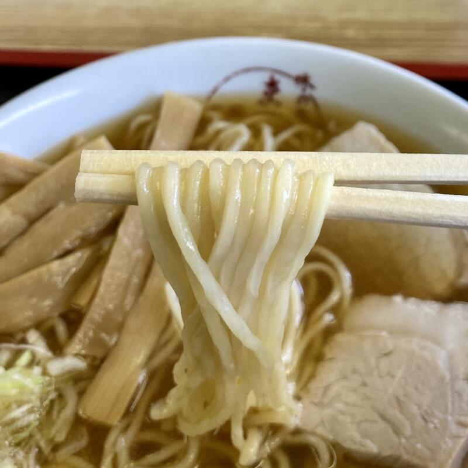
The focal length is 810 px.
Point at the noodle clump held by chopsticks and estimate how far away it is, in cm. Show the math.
Position in the image: (233, 286)
Opposite edges: (233, 162), (240, 462)
Apparent size = √((240 - 233)² + (462 - 162)²) = 300 px
True size ≈ 8.0 cm
Distance from the camera = focal length × true size / apparent size = 810 × 8.0 / 300 = 21.6 cm
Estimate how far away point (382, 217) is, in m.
0.21
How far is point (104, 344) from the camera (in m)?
0.27
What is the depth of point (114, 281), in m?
0.28
